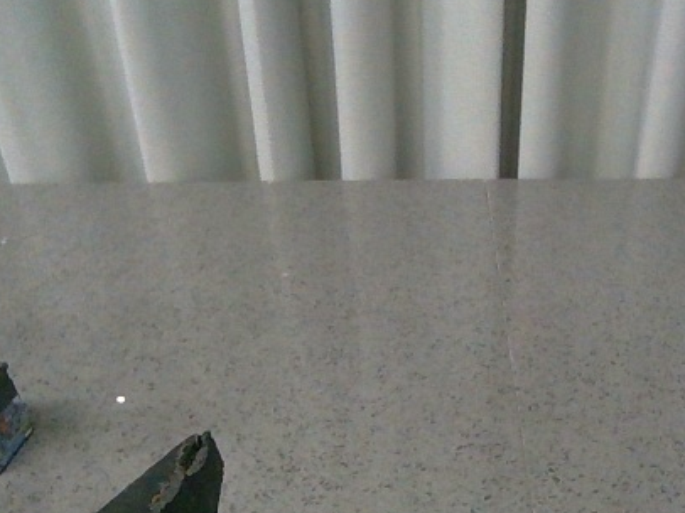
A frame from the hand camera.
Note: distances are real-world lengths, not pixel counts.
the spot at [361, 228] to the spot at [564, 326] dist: 21.5 cm
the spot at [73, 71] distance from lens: 72.8 cm
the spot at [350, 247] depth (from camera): 55.4 cm
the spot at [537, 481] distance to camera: 30.5 cm
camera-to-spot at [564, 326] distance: 42.4 cm
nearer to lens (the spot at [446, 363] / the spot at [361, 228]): the spot at [446, 363]
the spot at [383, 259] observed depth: 52.7 cm
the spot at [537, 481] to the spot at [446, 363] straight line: 10.6 cm
